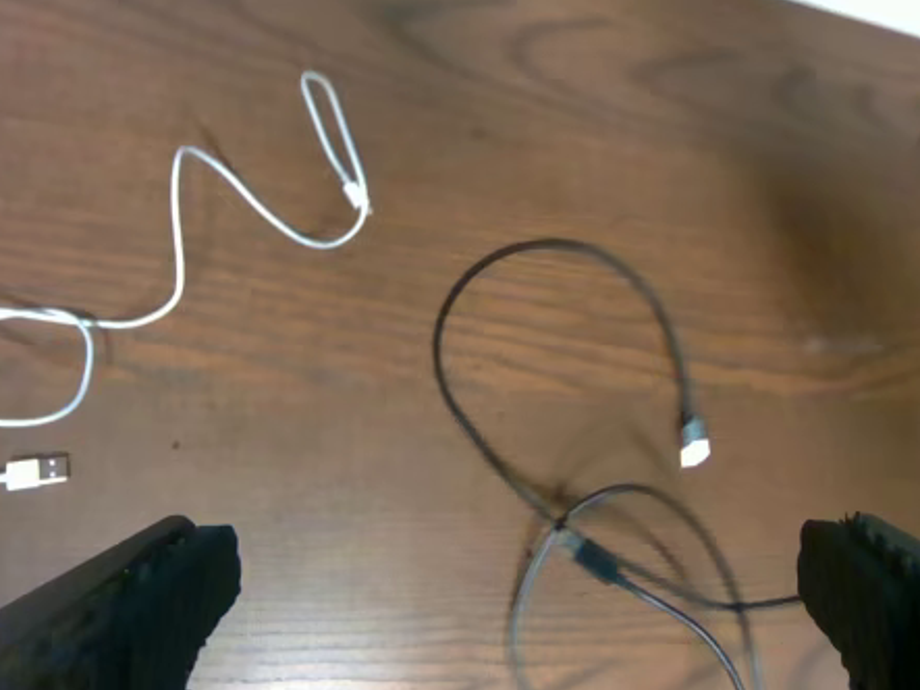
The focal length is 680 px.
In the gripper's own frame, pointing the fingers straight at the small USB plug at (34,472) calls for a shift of 10.0 inches left and 6.0 inches down.
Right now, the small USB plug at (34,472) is 14.2 inches from the gripper tips.
